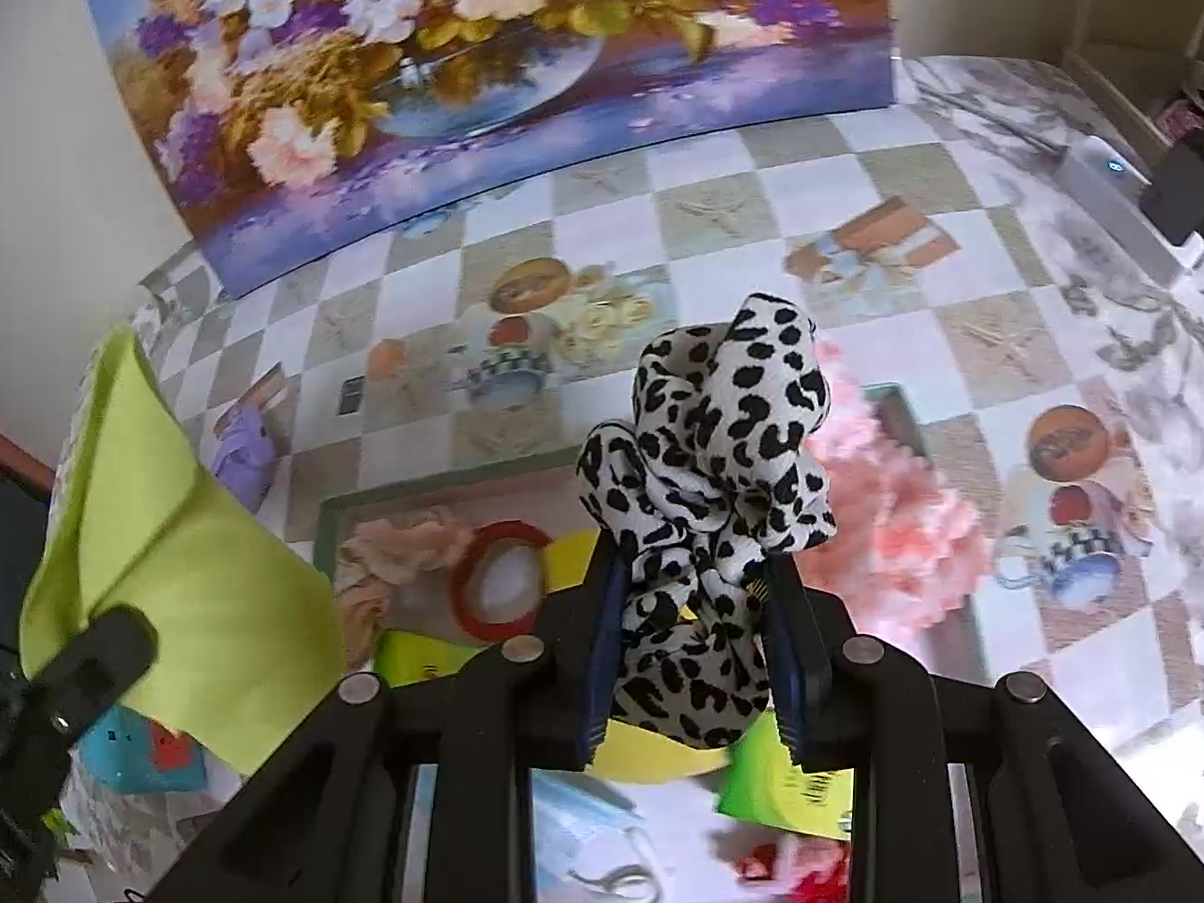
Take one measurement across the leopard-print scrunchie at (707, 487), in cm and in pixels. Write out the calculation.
Actual span ≈ 4.4 cm
Edge pixels: (605, 526), (829, 516)
Span in pixels = √((829 - 605)² + (526 - 516)²) = 224 px
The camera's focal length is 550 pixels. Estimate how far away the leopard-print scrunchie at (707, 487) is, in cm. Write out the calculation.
Distance from the camera = focal length · actual span / span in pixels = 550 · 4.4 / 224 = 10.8 cm
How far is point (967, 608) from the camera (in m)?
0.179
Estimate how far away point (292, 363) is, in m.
0.326
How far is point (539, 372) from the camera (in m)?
0.285
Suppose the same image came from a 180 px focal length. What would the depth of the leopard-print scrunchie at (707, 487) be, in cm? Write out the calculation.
Distance from the camera = focal length · actual span / span in pixels = 180 · 4.4 / 224 = 3.5 cm
